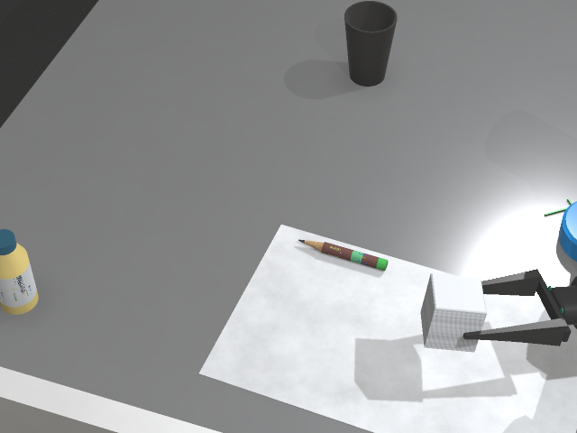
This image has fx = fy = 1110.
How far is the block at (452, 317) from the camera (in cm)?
114.0
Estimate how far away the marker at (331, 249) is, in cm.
146.0
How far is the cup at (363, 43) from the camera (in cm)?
161.5
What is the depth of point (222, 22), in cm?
177.4
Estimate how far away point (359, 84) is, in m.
1.665
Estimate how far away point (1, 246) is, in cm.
129.3
